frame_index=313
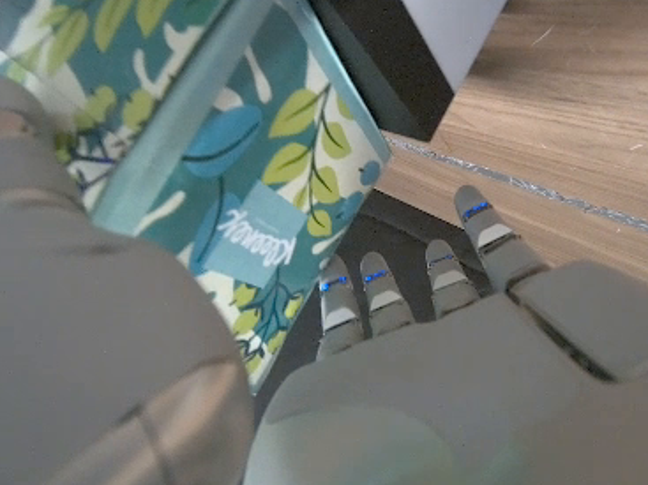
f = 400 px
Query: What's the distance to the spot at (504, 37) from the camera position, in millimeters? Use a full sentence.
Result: Relative to the camera, the spot at (504, 37) sits at a depth of 201 millimeters.
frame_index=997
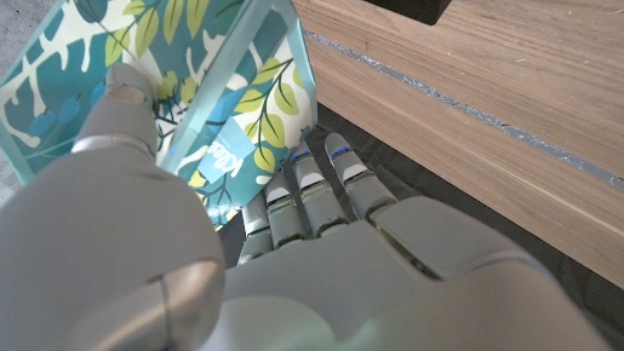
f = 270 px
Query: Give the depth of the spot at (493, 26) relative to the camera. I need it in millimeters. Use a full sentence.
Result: The depth of the spot at (493, 26) is 256 millimeters.
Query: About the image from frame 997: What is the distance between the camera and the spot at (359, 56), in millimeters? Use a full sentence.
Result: The spot at (359, 56) sits 431 millimeters from the camera.
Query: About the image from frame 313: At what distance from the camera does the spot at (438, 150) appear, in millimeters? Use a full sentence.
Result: The estimated depth of the spot at (438, 150) from the camera is 406 millimeters.
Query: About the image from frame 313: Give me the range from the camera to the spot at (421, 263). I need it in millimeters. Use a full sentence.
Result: In camera coordinates, the spot at (421, 263) has a depth of 689 millimeters.
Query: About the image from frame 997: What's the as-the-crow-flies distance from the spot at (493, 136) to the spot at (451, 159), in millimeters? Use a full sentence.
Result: A string stretched from the spot at (493, 136) to the spot at (451, 159) would measure 126 millimeters.
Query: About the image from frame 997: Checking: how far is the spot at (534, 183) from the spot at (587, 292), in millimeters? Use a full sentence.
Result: Going straight from the spot at (534, 183) to the spot at (587, 292) covers 250 millimeters.
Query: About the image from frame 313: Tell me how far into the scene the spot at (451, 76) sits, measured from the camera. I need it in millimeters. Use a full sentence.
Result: The z-distance from the camera to the spot at (451, 76) is 155 millimeters.
